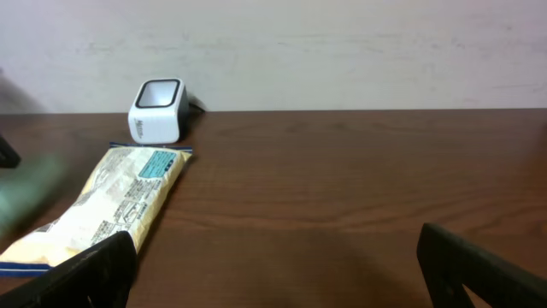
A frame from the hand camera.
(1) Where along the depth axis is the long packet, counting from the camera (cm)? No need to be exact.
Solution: It's 32cm away.
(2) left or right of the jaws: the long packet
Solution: Left, as far as I can tell.
